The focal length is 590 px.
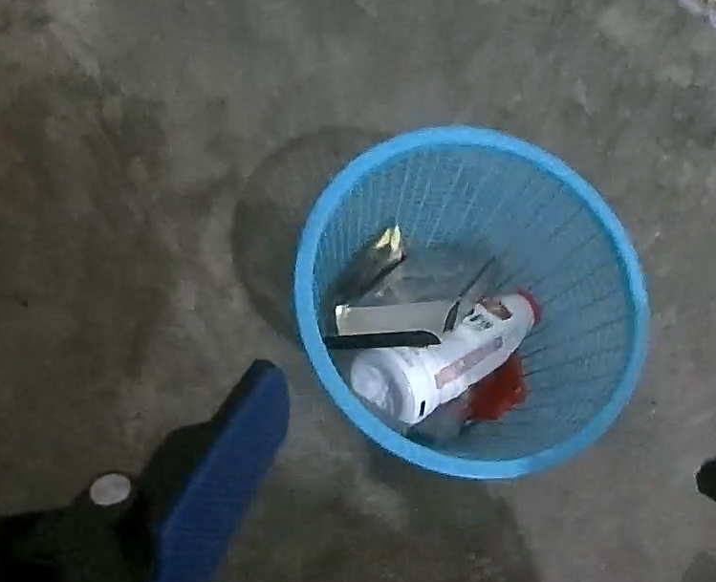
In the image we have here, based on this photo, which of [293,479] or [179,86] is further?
[179,86]

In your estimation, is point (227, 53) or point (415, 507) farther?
point (227, 53)

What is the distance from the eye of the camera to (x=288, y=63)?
0.698 m

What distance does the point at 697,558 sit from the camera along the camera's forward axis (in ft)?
1.815

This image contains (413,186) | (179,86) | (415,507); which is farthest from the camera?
(179,86)

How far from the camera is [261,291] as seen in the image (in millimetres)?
603

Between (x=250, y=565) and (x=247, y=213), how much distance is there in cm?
35.7

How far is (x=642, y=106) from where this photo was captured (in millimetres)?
766

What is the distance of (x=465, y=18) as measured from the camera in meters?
0.767

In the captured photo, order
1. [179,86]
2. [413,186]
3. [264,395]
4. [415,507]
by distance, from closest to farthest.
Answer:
[264,395]
[413,186]
[415,507]
[179,86]

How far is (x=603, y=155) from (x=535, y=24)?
0.787 feet

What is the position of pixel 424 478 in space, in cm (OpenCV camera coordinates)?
(5.9, 18.6, 56.0)

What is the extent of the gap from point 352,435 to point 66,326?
312 mm

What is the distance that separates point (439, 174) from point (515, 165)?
0.206 feet

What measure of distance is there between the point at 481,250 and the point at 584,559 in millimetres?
347

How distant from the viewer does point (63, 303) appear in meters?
0.565

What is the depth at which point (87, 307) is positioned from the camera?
0.570 metres

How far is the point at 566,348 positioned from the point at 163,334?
0.386m

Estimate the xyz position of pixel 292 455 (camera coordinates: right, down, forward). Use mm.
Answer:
(-67, 157, 553)

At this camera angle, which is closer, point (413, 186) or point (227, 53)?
point (413, 186)

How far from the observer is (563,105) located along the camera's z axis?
0.742 metres

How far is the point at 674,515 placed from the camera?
57.1 cm

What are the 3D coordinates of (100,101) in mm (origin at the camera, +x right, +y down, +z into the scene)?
(-323, -213, 643)
